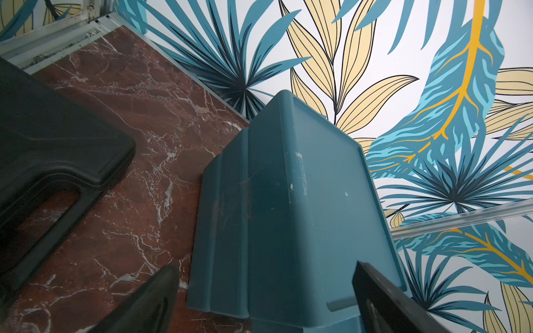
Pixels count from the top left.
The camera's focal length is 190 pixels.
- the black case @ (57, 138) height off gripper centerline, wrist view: Up: 1 inch.
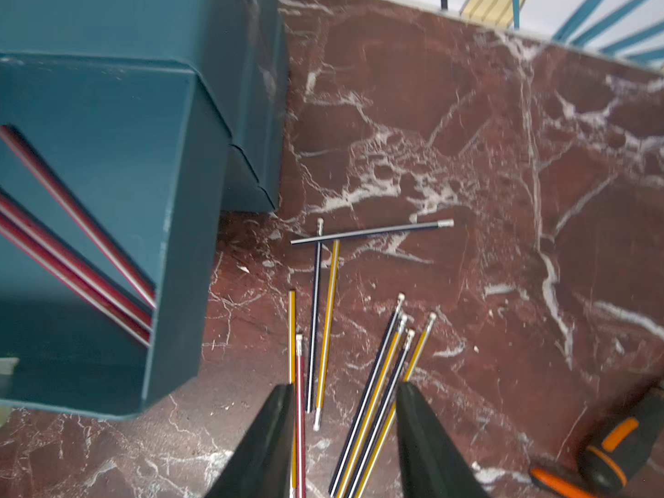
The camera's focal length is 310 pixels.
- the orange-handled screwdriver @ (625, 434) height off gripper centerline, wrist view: Down: 8 inches.
